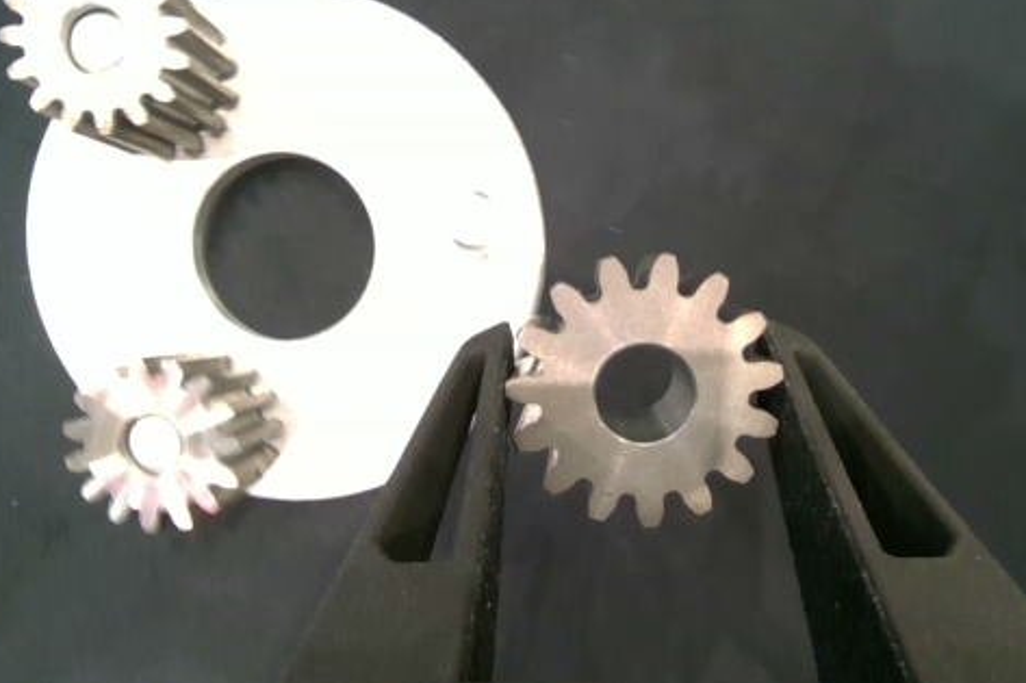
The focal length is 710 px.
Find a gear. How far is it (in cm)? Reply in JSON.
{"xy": [647, 454], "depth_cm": 10.3}
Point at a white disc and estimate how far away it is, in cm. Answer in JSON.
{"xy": [367, 98], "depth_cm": 18.5}
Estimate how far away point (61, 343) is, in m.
0.19
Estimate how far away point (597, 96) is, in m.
0.19
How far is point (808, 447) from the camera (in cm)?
9.3
